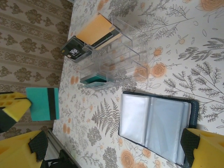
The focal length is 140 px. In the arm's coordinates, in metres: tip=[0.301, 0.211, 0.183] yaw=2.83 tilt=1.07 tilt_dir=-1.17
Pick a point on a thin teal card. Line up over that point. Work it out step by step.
Thin teal card: pixel (41, 104)
Going straight down, the gripper lands at: (202, 127)
Gap right in the picture ≈ -0.212 m
Gap up in the picture ≈ 0.047 m
Picture right, in the arm's axes = (cos(yaw), sin(yaw)) = (cos(2.83), sin(2.83)) = (-0.952, 0.307)
Picture up, in the arm's axes = (-sin(yaw), cos(yaw)) = (-0.307, -0.952)
Move = gap right × picture right + gap up × picture up = -0.212 × (-0.952, 0.307) + 0.047 × (-0.307, -0.952) = (0.187, -0.110) m
New position = tip + move = (0.301, 0.211) + (0.187, -0.110) = (0.488, 0.101) m
Length of the move = √(0.187² + (-0.110)²) = 0.217 m
Lined up before moving (within 0.02 m)? 0.217 ≥ 0.02, so no
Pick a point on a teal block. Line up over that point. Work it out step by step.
Teal block: pixel (94, 78)
Going straight down, the gripper lands at: (202, 127)
Gap right in the picture ≈ -0.207 m
Gap up in the picture ≈ 0.120 m
Picture right, in the arm's axes = (cos(yaw), sin(yaw)) = (cos(2.83), sin(2.83)) = (-0.952, 0.307)
Picture up, in the arm's axes = (-sin(yaw), cos(yaw)) = (-0.307, -0.952)
Move = gap right × picture right + gap up × picture up = -0.207 × (-0.952, 0.307) + 0.120 × (-0.307, -0.952) = (0.160, -0.178) m
New position = tip + move = (0.301, 0.211) + (0.160, -0.178) = (0.461, 0.033) m
Length of the move = √(0.160² + (-0.178)²) = 0.239 m
Lined up before moving (within 0.02 m)? 0.239 ≥ 0.02, so no
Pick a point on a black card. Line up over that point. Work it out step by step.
Black card: pixel (75, 51)
Going straight down, the gripper lands at: (202, 127)
Gap right in the picture ≈ -0.221 m
Gap up in the picture ≈ 0.190 m
Picture right, in the arm's axes = (cos(yaw), sin(yaw)) = (cos(2.83), sin(2.83)) = (-0.952, 0.307)
Picture up, in the arm's axes = (-sin(yaw), cos(yaw)) = (-0.307, -0.952)
Move = gap right × picture right + gap up × picture up = -0.221 × (-0.952, 0.307) + 0.190 × (-0.307, -0.952) = (0.152, -0.249) m
New position = tip + move = (0.301, 0.211) + (0.152, -0.249) = (0.453, -0.038) m
Length of the move = √(0.152² + (-0.249)²) = 0.292 m
Lined up before moving (within 0.02 m)? 0.292 ≥ 0.02, so no
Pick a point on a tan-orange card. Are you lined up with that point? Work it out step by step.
Tan-orange card: pixel (96, 29)
Going straight down, the gripper lands at: (202, 127)
Gap right in the picture ≈ -0.111 m
Gap up in the picture ≈ 0.182 m
Picture right, in the arm's axes = (cos(yaw), sin(yaw)) = (cos(2.83), sin(2.83)) = (-0.952, 0.307)
Picture up, in the arm's axes = (-sin(yaw), cos(yaw)) = (-0.307, -0.952)
Move = gap right × picture right + gap up × picture up = -0.111 × (-0.952, 0.307) + 0.182 × (-0.307, -0.952) = (0.050, -0.207) m
New position = tip + move = (0.301, 0.211) + (0.050, -0.207) = (0.351, 0.004) m
Length of the move = √(0.050² + (-0.207)²) = 0.213 m
Lined up (within 0.02 m)? 0.213 ≥ 0.02, so no
